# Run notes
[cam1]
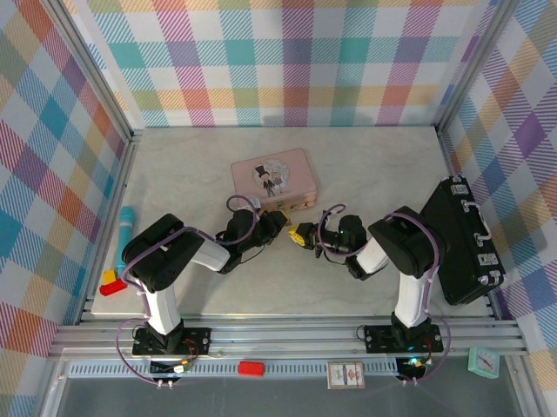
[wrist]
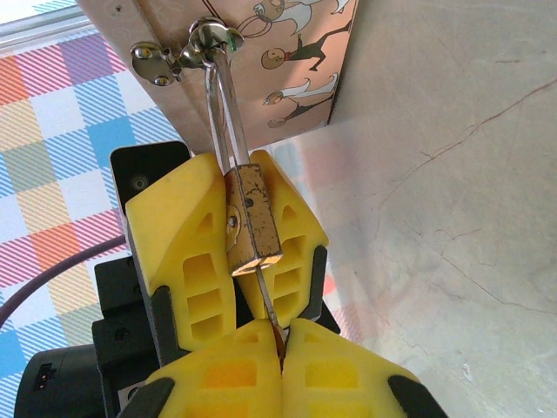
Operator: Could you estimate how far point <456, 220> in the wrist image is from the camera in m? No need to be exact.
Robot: 0.12
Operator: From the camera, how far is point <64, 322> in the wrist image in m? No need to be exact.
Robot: 0.70
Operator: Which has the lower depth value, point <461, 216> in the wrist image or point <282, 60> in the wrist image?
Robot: point <461, 216> in the wrist image
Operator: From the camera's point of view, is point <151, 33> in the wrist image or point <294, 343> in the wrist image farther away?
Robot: point <151, 33> in the wrist image
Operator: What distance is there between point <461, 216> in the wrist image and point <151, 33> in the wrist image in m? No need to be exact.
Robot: 0.11
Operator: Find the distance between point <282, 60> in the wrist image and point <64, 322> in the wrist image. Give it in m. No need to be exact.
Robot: 0.77
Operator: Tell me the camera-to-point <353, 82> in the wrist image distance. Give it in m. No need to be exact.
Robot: 0.17
